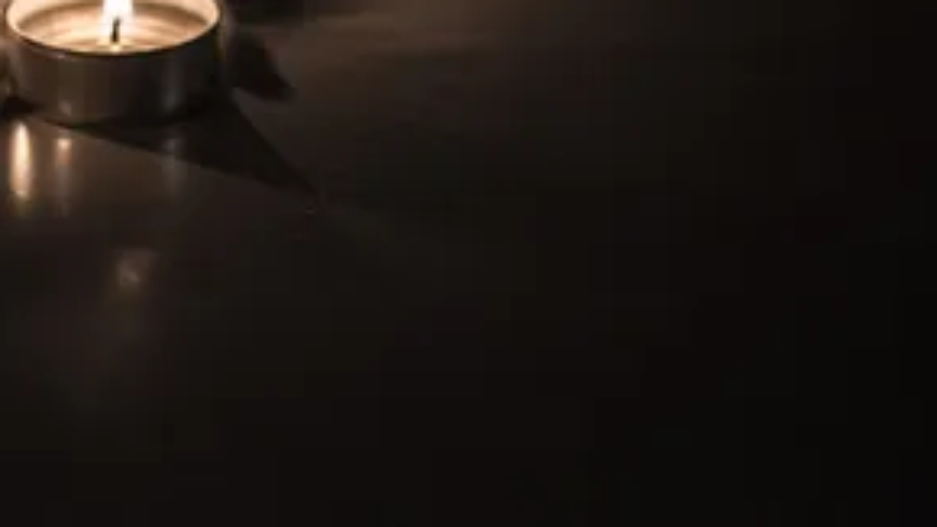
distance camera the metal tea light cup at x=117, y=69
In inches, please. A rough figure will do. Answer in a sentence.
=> It's about 34 inches away.
